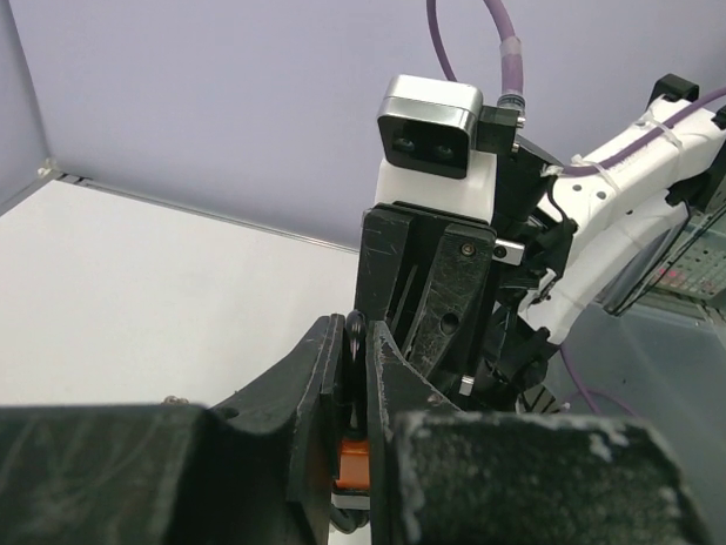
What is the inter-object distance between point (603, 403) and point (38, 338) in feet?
2.448

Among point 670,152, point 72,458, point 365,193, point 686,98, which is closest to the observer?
point 72,458

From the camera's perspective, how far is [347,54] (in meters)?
0.646

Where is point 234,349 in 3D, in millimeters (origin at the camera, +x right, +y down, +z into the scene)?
(-165, 99, 590)

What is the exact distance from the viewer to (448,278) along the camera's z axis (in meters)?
0.209

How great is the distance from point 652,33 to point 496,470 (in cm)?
71.5

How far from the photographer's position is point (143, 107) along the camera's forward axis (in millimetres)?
742

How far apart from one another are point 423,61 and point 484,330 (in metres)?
0.507

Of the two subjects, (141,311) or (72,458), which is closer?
(72,458)

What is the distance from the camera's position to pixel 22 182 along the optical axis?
2.526 feet

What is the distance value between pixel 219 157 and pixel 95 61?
223 mm

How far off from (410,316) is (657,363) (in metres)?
0.697

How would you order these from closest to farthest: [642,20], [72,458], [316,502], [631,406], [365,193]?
[72,458]
[316,502]
[642,20]
[631,406]
[365,193]

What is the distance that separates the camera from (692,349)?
2.579ft

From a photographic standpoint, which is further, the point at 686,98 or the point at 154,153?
the point at 154,153

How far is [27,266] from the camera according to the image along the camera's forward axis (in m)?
0.622

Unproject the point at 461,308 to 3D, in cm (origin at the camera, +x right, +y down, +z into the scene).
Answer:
(4.4, 1.6, 20.6)

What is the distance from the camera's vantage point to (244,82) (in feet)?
2.271

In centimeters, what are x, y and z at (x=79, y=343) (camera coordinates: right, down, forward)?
(-34.0, 8.5, 55.0)

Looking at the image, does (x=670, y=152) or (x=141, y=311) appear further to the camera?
(x=141, y=311)

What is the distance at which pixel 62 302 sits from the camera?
58.9cm

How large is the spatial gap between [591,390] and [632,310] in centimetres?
25.6

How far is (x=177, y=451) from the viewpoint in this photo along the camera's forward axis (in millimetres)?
33
